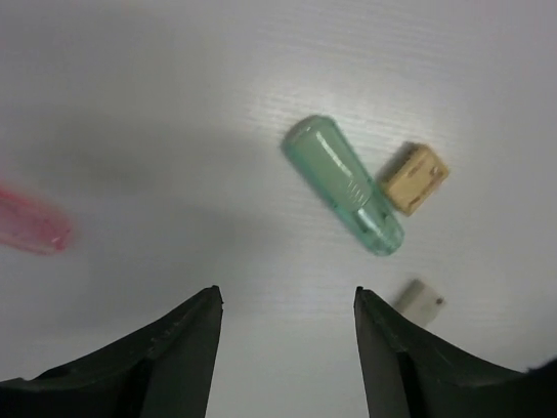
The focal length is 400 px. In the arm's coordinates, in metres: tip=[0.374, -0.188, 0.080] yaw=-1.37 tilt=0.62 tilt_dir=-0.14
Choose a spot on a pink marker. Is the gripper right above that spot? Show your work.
Pink marker: pixel (12, 219)
Spot straight below the gripper: (261, 245)
Error right in the picture ≈ -0.110 m
Error up in the picture ≈ 0.023 m
Picture right, in the arm's axes = (cos(yaw), sin(yaw)) = (cos(-1.37), sin(-1.37)) = (0.199, -0.980)
Picture up, in the arm's axes = (-sin(yaw), cos(yaw)) = (0.980, 0.199)
Move = error right × picture right + error up × picture up = -0.110 × (0.199, -0.980) + 0.023 × (0.980, 0.199) = (0.001, 0.112) m
Target = tip + move = (0.374, -0.188) + (0.001, 0.112) = (0.375, -0.076) m
Length of the move = √(0.001² + 0.112²) = 0.112 m
Lined up (within 0.02 m)? 0.112 ≥ 0.02, so no
